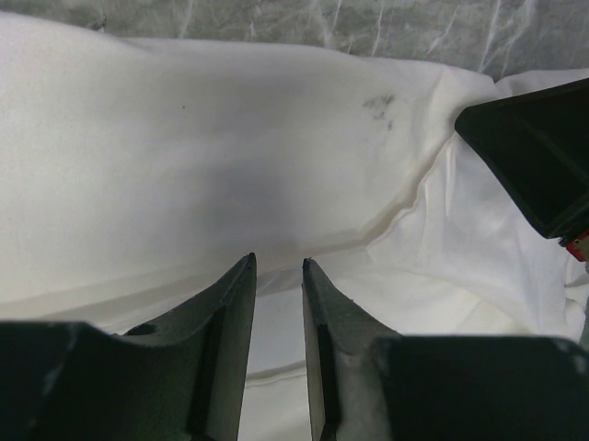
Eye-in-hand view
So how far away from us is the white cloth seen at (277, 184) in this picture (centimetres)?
16.7 cm.
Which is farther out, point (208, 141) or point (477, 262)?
Point (477, 262).
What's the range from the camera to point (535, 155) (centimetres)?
15.1 cm.
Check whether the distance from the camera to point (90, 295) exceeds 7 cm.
Yes.
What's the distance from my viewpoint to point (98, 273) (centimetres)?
14.2 cm.
